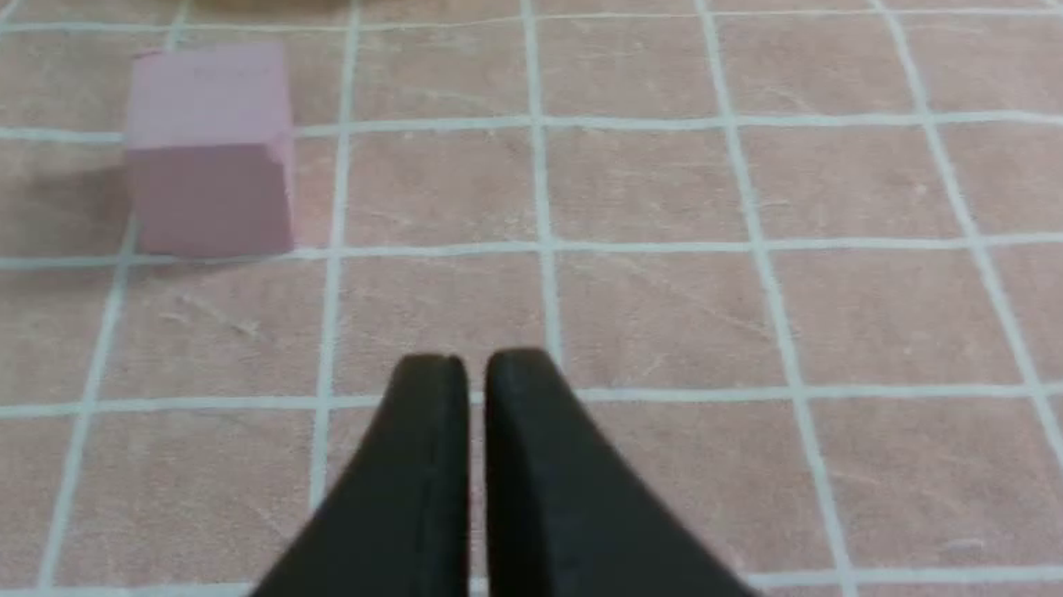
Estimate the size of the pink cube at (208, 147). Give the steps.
Real span ~ 4.7 cm
Endpoints: (203, 49), (215, 257)
Apparent span = sqrt((215 - 203)**2 + (257 - 49)**2) = 208 px
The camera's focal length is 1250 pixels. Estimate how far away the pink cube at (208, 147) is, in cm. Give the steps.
Depth = focal length * real span / apparent span = 1250 * 4.7 / 208 = 28.2 cm
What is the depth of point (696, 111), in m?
0.32
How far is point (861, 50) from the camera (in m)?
0.33
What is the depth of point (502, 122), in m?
0.32
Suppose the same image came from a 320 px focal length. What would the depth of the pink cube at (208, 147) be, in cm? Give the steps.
Depth = focal length * real span / apparent span = 320 * 4.7 / 208 = 7.2 cm
